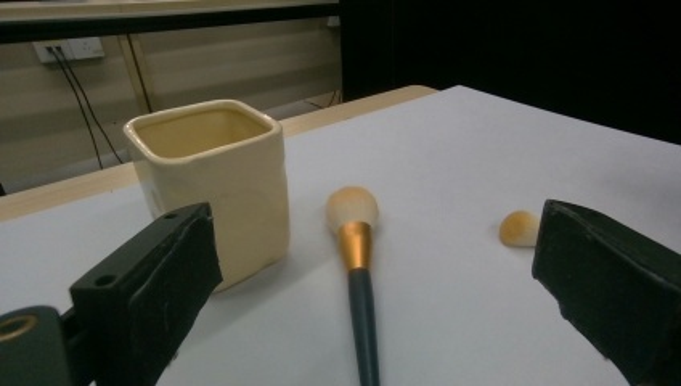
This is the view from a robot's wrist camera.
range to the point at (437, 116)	53.6 cm.
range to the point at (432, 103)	58.7 cm.
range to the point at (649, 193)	36.5 cm.
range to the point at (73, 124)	117.9 cm.
